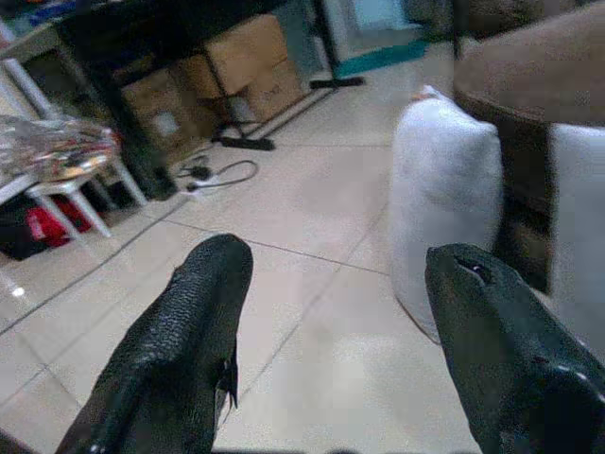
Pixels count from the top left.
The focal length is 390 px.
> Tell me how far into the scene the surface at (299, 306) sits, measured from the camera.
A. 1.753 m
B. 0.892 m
B
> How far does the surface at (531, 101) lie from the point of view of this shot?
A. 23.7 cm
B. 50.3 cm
B
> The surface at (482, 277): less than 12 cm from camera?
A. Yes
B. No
A
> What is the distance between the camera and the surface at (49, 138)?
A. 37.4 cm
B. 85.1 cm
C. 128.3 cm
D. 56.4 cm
C
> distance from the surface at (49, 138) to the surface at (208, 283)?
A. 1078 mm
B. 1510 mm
B
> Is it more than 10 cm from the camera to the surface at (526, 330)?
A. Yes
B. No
B
